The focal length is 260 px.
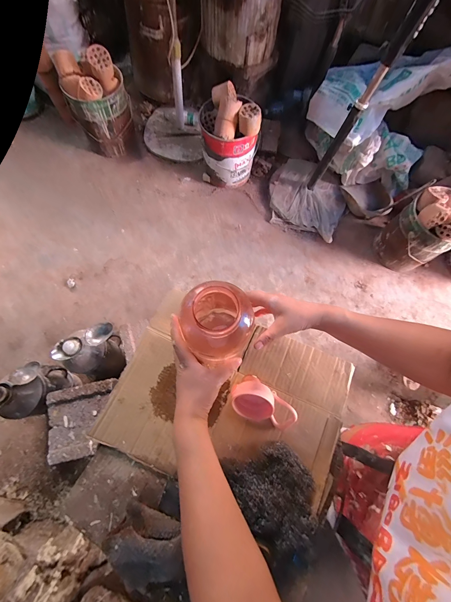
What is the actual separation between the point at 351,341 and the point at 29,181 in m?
1.918

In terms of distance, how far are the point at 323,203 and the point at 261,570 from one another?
1.576 m

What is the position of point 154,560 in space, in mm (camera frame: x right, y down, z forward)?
(-99, 361, 364)

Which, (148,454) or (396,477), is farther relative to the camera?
(148,454)

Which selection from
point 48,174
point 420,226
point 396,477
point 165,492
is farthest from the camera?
point 48,174

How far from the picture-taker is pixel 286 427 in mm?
454

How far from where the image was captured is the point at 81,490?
16.15 inches

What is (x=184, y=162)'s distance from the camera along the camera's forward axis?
1624mm

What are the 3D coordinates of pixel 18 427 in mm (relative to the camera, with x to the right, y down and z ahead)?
(-855, 524, 1082)

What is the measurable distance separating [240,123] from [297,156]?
0.598 metres

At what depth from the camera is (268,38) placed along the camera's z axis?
1363mm

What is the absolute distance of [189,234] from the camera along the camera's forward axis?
4.735 ft

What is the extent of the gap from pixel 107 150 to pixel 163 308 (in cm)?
150.4

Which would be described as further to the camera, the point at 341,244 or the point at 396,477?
the point at 341,244

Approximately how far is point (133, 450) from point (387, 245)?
144.1 cm

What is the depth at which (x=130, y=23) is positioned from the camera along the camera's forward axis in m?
1.386

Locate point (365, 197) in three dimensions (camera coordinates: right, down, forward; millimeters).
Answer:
(839, -617, 1569)

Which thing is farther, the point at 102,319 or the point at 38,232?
the point at 38,232

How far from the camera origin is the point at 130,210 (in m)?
1.482

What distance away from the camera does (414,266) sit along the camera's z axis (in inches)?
54.86

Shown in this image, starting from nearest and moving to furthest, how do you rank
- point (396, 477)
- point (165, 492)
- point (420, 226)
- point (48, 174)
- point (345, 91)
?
point (396, 477) < point (165, 492) < point (420, 226) < point (345, 91) < point (48, 174)

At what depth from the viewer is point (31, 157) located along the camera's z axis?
1599 millimetres

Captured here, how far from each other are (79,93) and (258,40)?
933mm
